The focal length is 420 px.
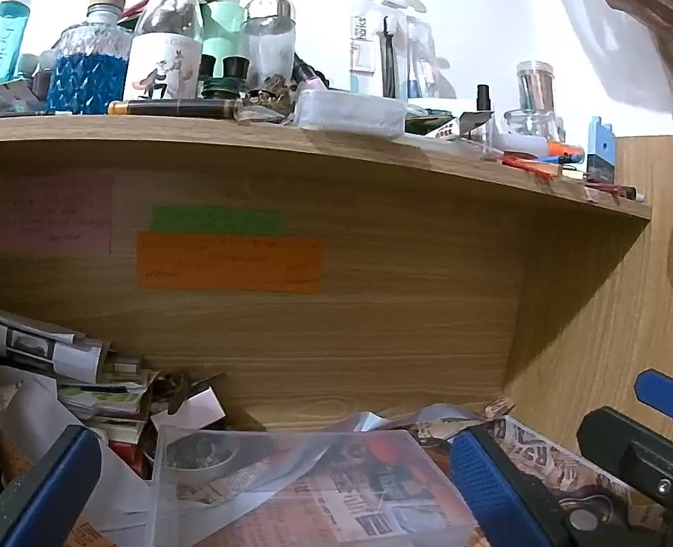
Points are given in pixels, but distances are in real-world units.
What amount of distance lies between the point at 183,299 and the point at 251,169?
0.546 feet

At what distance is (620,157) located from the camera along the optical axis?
41.0cm

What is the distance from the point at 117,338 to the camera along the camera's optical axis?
417mm

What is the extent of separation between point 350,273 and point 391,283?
56 millimetres

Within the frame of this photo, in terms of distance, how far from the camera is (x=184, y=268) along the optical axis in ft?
1.420

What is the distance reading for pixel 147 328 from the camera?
1.404ft

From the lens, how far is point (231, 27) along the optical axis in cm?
33.5

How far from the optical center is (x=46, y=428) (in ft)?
0.878

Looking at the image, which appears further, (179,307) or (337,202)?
(337,202)

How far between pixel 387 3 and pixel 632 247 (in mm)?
391

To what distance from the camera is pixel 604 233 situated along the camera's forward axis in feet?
1.445

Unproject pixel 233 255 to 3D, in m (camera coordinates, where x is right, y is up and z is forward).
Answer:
(-0.111, 0.021, 0.449)

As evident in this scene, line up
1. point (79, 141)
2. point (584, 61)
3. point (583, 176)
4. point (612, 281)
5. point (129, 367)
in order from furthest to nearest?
point (584, 61), point (612, 281), point (129, 367), point (583, 176), point (79, 141)

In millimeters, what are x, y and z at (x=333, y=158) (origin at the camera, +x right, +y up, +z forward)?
(-1, 74, 264)

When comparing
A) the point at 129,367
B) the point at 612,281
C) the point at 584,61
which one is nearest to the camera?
the point at 129,367

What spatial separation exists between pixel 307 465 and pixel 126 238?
31.3cm

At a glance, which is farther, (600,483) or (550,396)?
(550,396)

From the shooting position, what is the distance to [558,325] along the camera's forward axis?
0.510 m

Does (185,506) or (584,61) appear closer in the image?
(185,506)

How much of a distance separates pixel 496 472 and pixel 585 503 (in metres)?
0.474

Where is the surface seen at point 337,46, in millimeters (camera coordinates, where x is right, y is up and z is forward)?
(10, 274, 455)

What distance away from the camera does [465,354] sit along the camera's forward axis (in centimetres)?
57.5

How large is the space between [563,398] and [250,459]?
40.5cm
